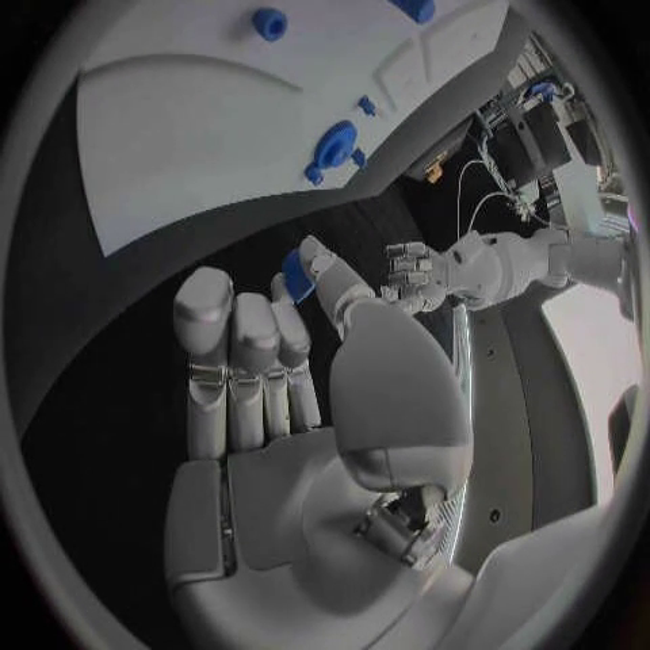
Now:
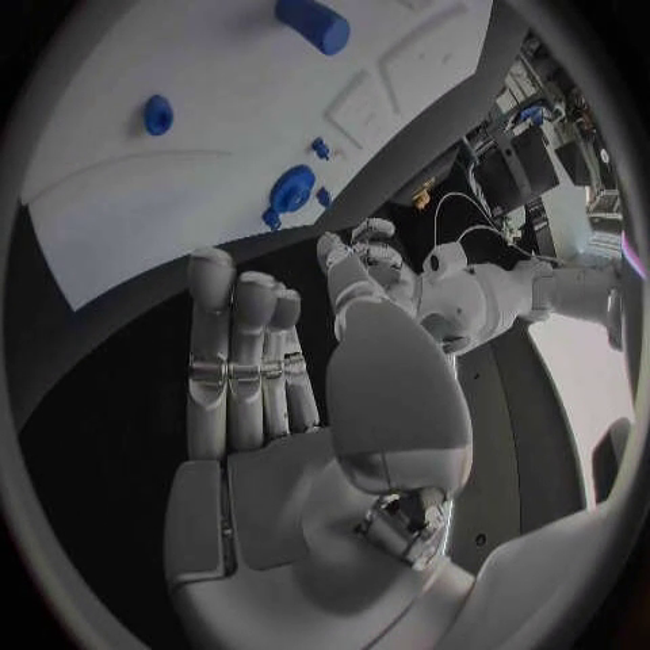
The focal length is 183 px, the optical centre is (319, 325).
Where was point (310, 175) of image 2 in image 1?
[353, 131]
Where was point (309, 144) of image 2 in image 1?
[357, 101]
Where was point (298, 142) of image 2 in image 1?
[349, 98]
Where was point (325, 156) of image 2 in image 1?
[371, 112]
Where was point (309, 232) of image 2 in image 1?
[336, 197]
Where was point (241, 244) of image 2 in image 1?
[279, 202]
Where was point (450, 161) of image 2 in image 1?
[462, 134]
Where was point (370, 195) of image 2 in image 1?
[392, 163]
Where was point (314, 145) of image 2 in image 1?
[361, 102]
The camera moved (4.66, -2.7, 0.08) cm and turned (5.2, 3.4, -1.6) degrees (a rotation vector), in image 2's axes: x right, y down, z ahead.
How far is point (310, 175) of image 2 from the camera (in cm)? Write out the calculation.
Match in image 1: (353, 131)
Lens distortion: too large to triangulate
Depth by eye: about 18.8 cm
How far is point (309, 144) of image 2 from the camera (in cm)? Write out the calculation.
Match in image 1: (357, 101)
Lens distortion: too large to triangulate
Depth by eye: about 15.4 cm
